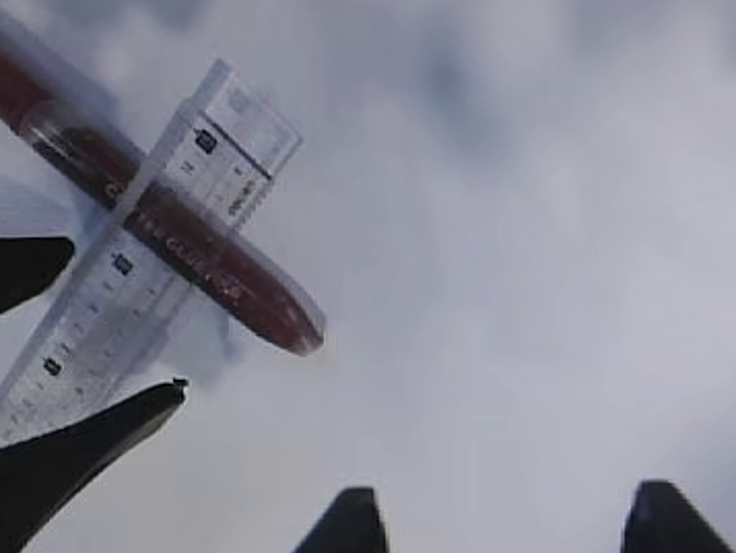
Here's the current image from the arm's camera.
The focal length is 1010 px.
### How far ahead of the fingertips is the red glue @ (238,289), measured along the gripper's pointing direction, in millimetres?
The red glue @ (238,289) is 152 mm ahead.

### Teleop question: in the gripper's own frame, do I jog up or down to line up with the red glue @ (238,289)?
Go down.

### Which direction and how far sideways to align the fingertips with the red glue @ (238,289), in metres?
0.07 m left or so.

